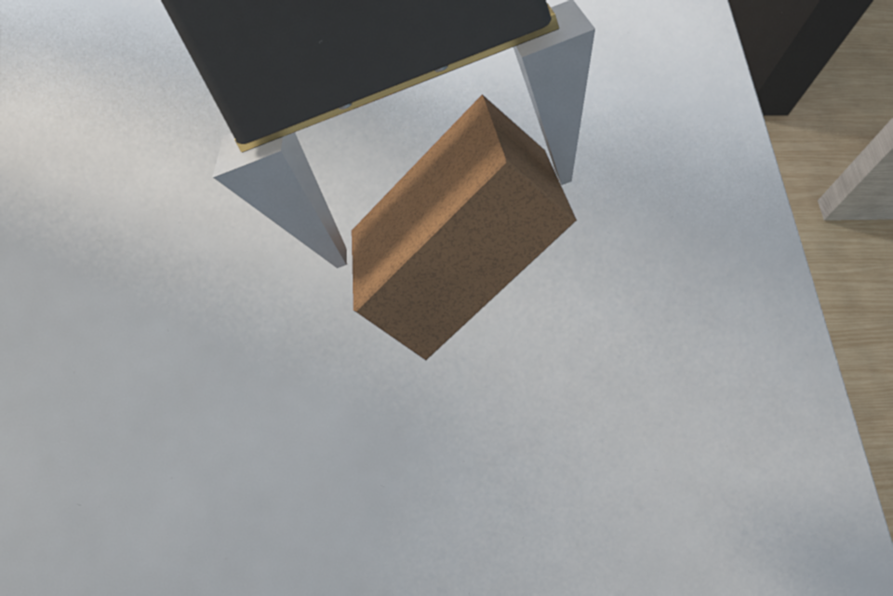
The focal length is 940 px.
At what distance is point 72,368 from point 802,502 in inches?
15.86

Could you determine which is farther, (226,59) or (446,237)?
(446,237)

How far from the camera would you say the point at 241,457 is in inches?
19.20

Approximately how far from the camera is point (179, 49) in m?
0.600

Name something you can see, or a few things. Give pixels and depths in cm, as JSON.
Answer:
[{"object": "box", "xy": [456, 229], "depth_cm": 32.1}]

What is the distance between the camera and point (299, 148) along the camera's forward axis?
34.4cm

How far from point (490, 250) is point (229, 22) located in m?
0.113

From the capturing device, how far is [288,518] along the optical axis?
47.7 centimetres

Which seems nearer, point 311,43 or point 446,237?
point 311,43

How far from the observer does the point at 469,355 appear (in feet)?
1.746

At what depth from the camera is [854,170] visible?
1.643 metres

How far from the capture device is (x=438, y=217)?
1.064ft

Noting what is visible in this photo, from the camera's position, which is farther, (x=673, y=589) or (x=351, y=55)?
(x=673, y=589)

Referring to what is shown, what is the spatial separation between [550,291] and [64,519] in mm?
290

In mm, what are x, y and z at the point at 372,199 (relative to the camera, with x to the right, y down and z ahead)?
(-45, -60, 570)

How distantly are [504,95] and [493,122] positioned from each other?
29.3cm

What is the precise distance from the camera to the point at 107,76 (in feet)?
1.912

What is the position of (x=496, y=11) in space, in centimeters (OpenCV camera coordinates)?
(1.6, -9.0, 29.6)
